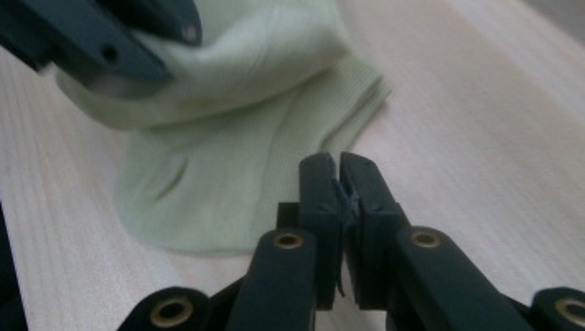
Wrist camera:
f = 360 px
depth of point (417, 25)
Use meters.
Around 0.143 m.
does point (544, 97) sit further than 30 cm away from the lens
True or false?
false
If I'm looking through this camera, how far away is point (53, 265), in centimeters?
The depth is 12.6 cm.
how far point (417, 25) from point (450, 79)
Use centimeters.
Close to 2.9 cm.
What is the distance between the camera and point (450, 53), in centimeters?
About 13.6 cm from the camera.
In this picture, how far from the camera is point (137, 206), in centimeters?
The camera is 13.0 cm from point (137, 206).
